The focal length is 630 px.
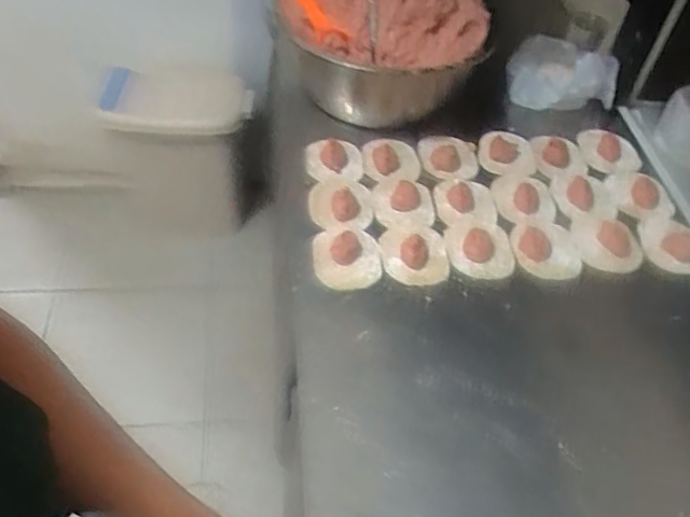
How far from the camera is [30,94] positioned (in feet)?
5.908

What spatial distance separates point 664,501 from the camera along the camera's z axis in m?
0.533

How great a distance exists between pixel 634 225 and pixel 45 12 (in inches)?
63.87

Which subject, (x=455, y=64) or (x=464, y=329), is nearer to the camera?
(x=464, y=329)

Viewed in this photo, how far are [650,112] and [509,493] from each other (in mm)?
640

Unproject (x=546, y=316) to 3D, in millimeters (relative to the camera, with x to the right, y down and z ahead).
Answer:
(211, 61, 657)

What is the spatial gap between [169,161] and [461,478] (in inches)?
57.19

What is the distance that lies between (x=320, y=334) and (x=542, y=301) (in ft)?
0.796

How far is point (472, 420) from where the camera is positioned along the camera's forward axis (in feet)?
1.866

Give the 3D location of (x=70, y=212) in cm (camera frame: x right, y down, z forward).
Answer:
(-80.3, -13.4, 182.9)

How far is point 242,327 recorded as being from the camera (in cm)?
167.4

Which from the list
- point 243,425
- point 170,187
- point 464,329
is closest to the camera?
point 464,329

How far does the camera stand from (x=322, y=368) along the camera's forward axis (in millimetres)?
593

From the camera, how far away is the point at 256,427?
1.550 metres

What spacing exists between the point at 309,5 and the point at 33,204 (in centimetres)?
138.2

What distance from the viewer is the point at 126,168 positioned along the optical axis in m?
1.805

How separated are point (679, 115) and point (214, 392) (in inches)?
48.94

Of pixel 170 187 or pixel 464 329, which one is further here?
pixel 170 187

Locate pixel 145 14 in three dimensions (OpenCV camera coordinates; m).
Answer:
(-0.505, -0.617, 1.579)

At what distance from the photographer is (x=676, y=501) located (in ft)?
1.749

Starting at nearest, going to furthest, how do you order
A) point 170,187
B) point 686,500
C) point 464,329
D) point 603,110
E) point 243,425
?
point 686,500 → point 464,329 → point 603,110 → point 243,425 → point 170,187

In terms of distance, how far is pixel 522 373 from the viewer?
1.986 ft

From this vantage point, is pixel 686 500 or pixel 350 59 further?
pixel 350 59
